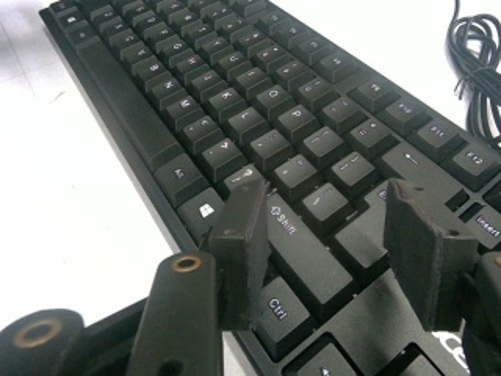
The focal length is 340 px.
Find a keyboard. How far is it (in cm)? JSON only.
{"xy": [234, 99], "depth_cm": 16.8}
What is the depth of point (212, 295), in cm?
6.1
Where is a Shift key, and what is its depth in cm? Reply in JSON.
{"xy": [315, 273], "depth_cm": 11.7}
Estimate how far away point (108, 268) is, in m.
0.142
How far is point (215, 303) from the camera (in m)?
0.059
